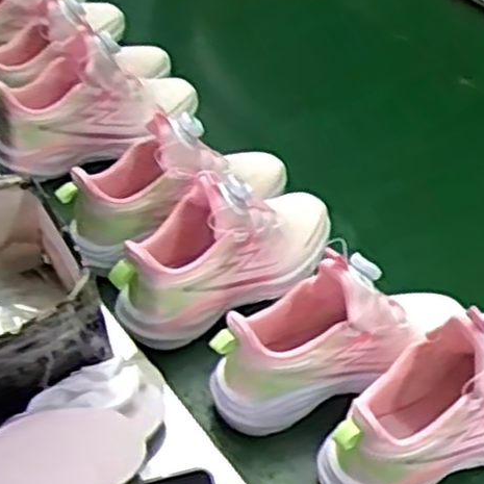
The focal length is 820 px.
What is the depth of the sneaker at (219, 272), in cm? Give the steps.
Opposite edges: (129, 332), (318, 197)
Physical size parallel to the image plane ≈ 22.5 cm
Size in pixels = √((318 − 129)² + (332 − 197)²) = 232 px
Distance from the camera = focal length × physical size / size in pixels = 820 × 22.5 / 232 = 79.5 cm
